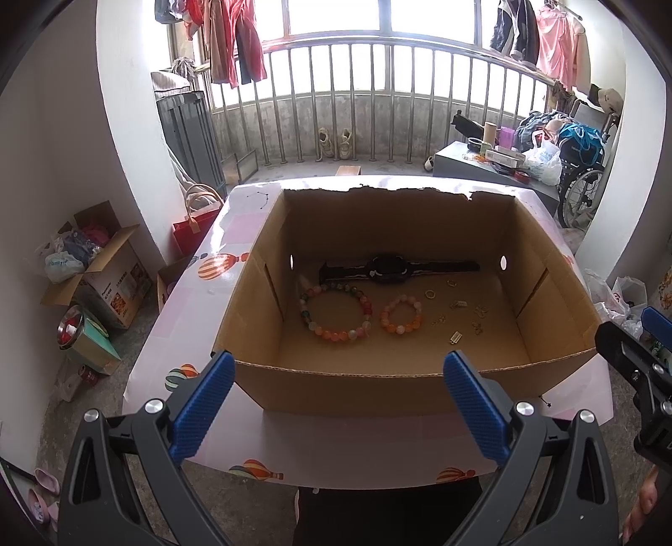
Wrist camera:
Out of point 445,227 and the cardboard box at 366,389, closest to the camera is the cardboard box at 366,389.
